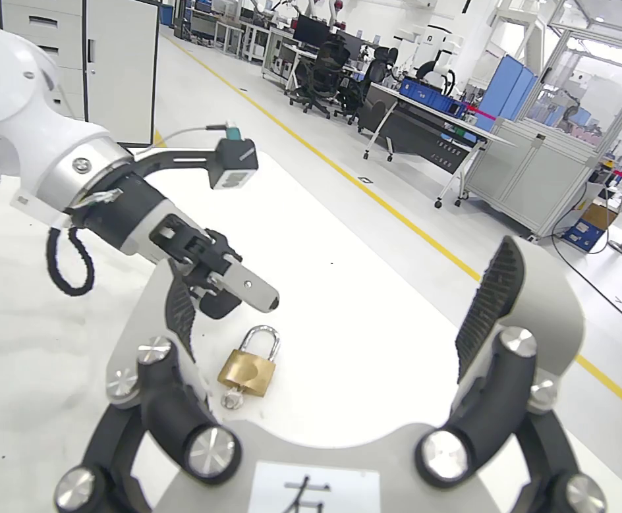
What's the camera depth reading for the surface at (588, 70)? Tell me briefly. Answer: About 2.25 metres.
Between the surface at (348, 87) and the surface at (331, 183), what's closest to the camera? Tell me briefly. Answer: Closer: the surface at (331, 183)
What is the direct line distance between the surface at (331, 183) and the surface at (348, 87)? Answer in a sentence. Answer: I get 2.93 metres.
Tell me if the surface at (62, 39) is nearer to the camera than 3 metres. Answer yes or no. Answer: yes
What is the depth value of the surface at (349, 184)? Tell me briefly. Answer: Depth: 2.61 metres.
